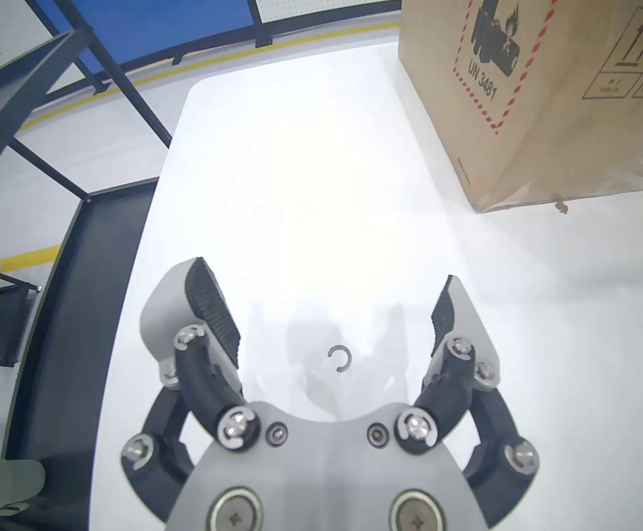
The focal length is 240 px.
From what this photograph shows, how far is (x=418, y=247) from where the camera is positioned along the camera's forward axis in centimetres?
21.3

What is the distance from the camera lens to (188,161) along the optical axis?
12.03 inches

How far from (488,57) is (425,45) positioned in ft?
0.443

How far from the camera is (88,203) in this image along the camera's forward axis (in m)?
0.668

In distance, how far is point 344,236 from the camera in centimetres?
22.7

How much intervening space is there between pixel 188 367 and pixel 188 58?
2768 mm

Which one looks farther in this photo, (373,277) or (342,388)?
(373,277)

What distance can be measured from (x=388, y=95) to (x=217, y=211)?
0.262m

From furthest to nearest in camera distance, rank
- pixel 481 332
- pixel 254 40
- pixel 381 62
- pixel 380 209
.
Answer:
1. pixel 254 40
2. pixel 381 62
3. pixel 380 209
4. pixel 481 332

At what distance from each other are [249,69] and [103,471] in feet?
1.735

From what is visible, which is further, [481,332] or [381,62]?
[381,62]

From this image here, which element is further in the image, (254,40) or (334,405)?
(254,40)

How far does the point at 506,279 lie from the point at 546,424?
10.4 centimetres

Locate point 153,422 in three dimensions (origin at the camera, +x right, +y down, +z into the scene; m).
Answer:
(-0.056, 0.050, 0.073)

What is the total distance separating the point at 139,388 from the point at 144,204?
627 millimetres

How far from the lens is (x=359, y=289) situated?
0.203m

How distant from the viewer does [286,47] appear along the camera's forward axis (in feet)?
5.730

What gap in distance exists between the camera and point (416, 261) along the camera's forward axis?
0.680 feet

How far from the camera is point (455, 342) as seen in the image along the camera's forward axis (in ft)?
0.276

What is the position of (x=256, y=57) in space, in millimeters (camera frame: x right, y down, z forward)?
(-543, -1574, 1735)

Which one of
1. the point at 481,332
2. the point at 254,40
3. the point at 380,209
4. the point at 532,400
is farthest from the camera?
the point at 254,40

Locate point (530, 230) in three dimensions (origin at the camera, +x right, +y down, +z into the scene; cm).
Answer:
(17.9, -3.2, 20.4)

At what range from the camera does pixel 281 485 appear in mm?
50
